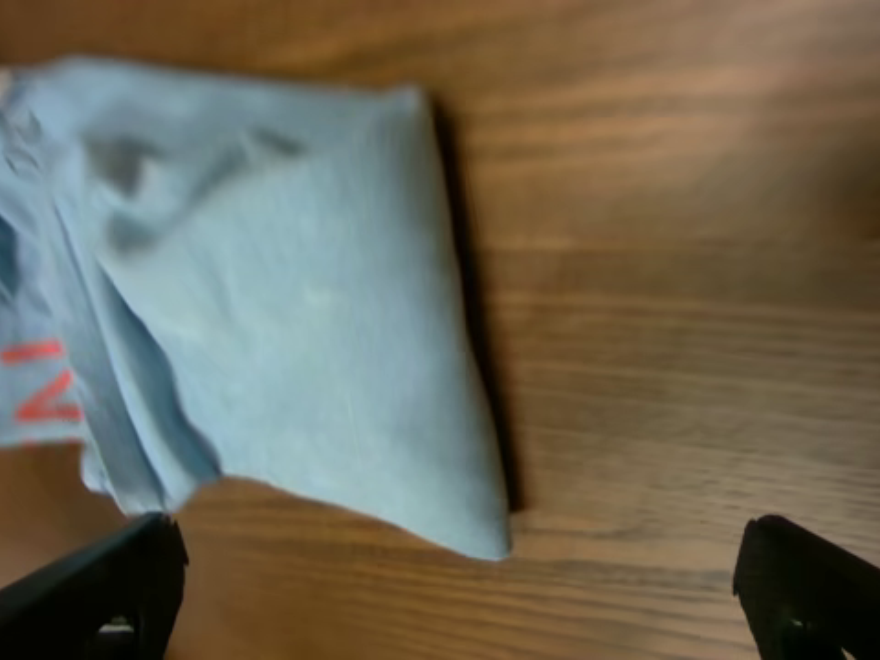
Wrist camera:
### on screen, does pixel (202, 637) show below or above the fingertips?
Below

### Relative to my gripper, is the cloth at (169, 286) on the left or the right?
Left

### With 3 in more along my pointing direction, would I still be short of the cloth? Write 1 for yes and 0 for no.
1

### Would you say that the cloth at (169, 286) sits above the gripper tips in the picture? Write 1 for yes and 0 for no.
1

